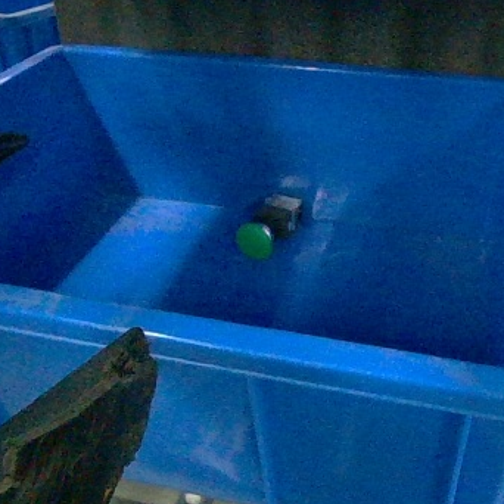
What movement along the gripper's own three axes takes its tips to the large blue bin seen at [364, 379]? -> 0.001 m left, 0.109 m down and 0.098 m forward.
